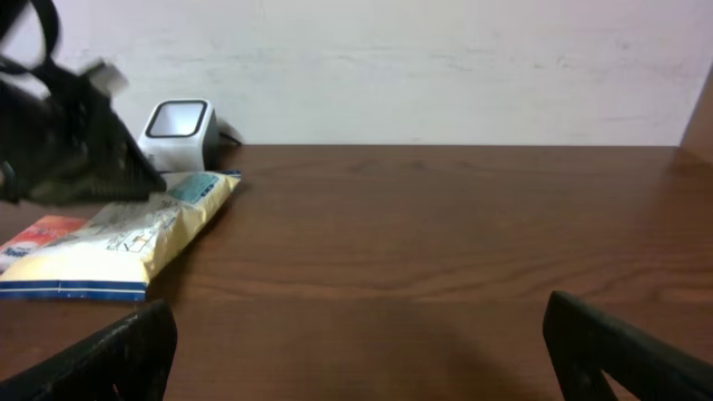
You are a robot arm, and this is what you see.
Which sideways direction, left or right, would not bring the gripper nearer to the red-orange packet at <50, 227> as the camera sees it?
right
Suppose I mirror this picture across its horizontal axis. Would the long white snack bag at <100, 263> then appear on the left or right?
left
